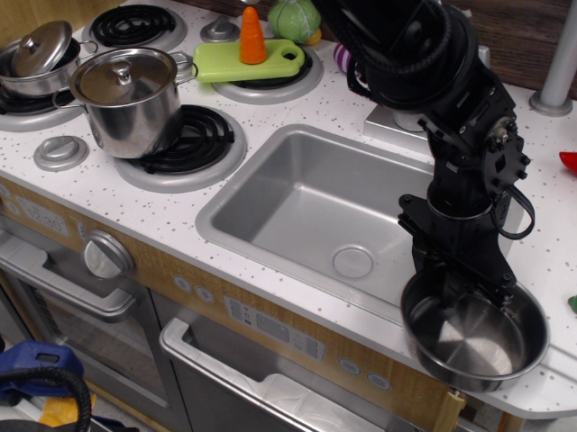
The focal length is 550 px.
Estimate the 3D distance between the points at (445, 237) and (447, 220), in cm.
1.8
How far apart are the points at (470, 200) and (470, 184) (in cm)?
1.4
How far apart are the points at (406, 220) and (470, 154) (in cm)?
10.7
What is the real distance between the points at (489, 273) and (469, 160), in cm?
8.5
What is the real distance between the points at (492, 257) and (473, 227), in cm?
2.8
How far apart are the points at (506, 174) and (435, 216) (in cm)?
6.1
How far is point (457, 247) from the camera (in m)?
0.365
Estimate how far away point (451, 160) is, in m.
0.322
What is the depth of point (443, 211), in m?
0.342
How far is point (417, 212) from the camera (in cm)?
40.1
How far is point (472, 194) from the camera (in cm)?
32.9
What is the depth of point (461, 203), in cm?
33.6
